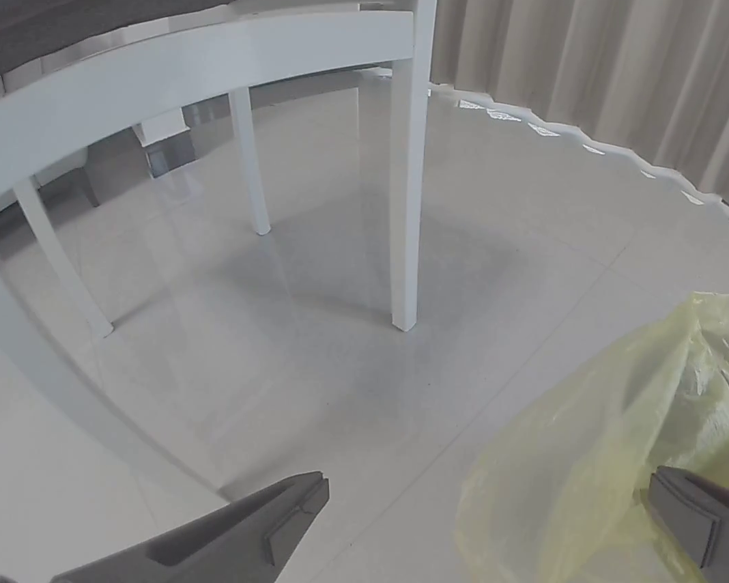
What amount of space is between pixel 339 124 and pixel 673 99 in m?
1.136

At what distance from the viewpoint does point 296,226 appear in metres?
0.734

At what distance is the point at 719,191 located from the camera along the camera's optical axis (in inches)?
29.86

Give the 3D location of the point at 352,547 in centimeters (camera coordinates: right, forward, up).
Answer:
(-2.7, 31.6, -25.6)

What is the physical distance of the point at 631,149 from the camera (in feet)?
3.265

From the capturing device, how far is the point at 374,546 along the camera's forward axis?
12.38 inches

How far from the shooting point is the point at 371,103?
4.556 feet

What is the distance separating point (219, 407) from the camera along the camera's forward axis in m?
0.452

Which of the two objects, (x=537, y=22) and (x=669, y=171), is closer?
(x=669, y=171)

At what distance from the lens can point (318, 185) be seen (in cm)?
86.1

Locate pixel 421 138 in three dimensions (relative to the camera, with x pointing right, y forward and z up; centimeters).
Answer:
(5.0, 33.5, 15.2)

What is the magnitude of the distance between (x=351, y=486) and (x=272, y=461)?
0.097 metres

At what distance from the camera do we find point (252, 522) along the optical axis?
0.236ft

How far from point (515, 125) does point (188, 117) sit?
135.0 cm

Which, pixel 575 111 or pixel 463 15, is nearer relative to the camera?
pixel 575 111

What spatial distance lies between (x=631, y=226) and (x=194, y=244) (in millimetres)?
986

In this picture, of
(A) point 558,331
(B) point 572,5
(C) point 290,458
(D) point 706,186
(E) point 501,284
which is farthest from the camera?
(B) point 572,5

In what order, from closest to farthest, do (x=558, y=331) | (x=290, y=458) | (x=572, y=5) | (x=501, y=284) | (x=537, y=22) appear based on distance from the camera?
(x=290, y=458) → (x=558, y=331) → (x=501, y=284) → (x=572, y=5) → (x=537, y=22)

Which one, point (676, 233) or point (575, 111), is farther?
point (575, 111)

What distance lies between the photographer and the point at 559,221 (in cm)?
70.6

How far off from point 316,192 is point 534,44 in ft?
3.581

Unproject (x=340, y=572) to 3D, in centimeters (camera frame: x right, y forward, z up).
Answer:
(-4.1, 30.0, -27.3)

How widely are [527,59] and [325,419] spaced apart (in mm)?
1475
